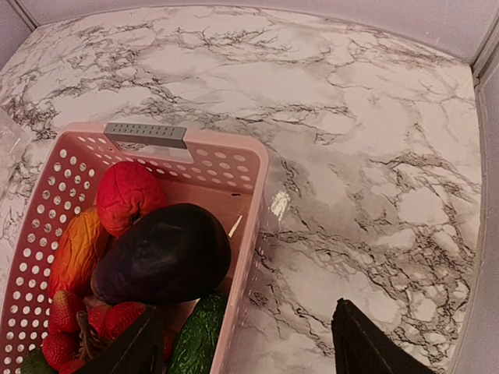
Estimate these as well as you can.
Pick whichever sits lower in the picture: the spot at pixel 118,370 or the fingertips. The spot at pixel 118,370.
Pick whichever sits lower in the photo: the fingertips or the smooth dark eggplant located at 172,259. The fingertips.
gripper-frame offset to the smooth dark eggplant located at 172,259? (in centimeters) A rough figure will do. Left 5 cm; down 3 cm; forward 7 cm.
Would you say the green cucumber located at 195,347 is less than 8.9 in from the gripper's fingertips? Yep.
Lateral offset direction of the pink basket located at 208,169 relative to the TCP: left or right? Left.
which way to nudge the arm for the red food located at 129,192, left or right Left.
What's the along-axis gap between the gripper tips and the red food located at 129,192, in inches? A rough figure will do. 5 in.
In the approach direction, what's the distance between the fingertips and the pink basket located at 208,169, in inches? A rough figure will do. 6 in.
